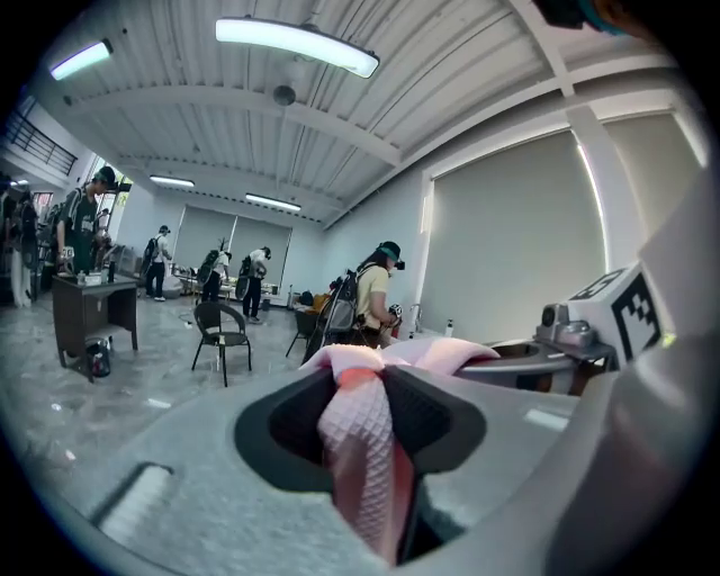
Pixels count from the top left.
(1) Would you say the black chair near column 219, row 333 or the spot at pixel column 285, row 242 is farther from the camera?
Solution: The spot at pixel column 285, row 242
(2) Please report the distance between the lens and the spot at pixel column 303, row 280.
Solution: 450.8 centimetres
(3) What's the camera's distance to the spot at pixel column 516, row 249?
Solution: 96.6 centimetres
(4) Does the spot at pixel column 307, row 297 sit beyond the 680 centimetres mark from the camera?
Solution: No
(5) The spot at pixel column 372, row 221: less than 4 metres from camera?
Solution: Yes
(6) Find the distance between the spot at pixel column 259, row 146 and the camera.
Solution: 192.6 centimetres
